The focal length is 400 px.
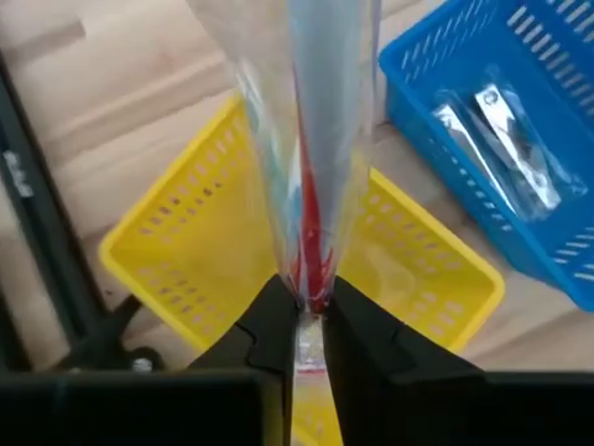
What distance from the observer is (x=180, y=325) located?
0.587 ft

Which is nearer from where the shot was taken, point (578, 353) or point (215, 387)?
point (215, 387)

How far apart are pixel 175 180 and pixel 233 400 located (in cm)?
16.9

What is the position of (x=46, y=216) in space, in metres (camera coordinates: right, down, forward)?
(-0.144, -0.004, 0.220)

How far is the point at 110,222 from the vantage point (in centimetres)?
23.7

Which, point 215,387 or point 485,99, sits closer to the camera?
point 215,387

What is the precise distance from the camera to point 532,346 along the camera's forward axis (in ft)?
0.796

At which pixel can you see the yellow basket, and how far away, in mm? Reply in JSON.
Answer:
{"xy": [196, 259], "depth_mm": 232}

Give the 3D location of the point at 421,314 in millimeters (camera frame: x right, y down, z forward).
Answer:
(64, 47, 211)

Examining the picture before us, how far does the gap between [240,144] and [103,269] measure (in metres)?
0.112

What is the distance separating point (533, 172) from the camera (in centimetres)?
24.2

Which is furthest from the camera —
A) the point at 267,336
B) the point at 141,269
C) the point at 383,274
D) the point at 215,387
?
the point at 383,274

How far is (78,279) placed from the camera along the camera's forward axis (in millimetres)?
220

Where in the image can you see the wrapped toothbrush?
[305,148]

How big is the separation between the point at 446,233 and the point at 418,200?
0.213 ft

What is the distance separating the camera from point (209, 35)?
0.250 m

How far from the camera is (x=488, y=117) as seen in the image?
0.242 meters

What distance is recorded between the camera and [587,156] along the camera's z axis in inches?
9.73
